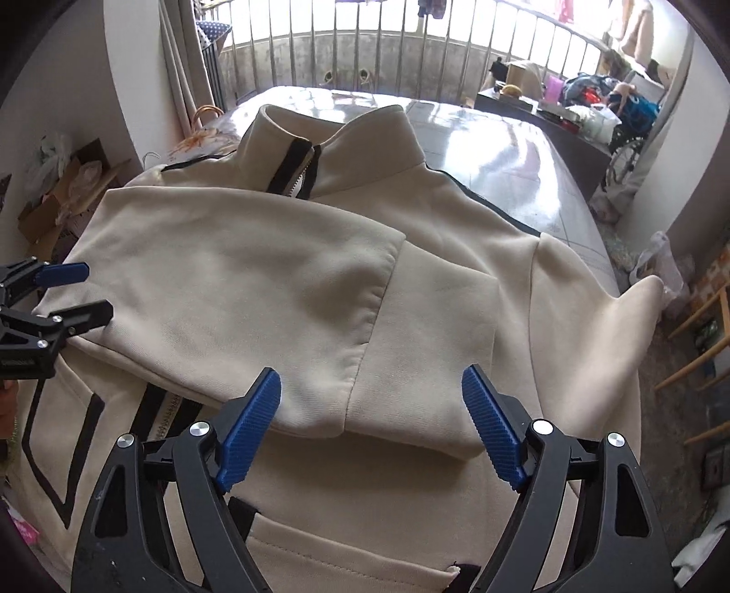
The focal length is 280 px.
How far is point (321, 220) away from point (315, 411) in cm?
10.0

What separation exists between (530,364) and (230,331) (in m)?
0.148

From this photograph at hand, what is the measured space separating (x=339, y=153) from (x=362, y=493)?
21.3 cm

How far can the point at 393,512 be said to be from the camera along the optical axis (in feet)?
0.317

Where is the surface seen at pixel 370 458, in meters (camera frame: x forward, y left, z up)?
(0.112, 0.001, -0.071)

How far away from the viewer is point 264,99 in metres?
0.381

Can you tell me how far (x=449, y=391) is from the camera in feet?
0.368

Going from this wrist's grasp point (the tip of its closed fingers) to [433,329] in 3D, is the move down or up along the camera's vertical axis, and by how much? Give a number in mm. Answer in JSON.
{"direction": "up", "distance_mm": 23}

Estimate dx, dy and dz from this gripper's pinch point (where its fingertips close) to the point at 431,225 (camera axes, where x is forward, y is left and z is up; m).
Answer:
(0.049, -0.038, 0.086)

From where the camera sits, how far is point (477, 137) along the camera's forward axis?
0.293 metres

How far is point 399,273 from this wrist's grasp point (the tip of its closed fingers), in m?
0.052

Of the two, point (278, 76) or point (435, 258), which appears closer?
point (435, 258)

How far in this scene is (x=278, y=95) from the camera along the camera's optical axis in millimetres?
393

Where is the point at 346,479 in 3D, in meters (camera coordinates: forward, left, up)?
(0.105, 0.011, -0.079)

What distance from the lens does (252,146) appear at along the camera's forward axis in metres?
0.190

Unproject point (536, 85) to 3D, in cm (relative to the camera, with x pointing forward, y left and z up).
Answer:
(81.4, -73.4, 95.7)

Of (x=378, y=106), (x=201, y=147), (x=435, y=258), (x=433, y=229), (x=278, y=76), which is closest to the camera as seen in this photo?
(x=435, y=258)

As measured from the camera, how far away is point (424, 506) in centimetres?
9.9

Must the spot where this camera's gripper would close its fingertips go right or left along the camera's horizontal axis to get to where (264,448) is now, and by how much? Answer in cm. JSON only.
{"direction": "left", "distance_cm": 5.0}

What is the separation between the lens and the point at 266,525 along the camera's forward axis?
0.086 m

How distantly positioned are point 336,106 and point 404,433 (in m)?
0.422

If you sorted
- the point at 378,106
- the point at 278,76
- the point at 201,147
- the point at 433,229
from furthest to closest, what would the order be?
the point at 278,76
the point at 378,106
the point at 201,147
the point at 433,229

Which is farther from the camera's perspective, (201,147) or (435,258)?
(201,147)

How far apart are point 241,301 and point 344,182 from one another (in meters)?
0.112

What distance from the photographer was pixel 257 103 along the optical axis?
1.209 ft

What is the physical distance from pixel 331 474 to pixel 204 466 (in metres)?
0.068

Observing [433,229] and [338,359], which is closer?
[338,359]
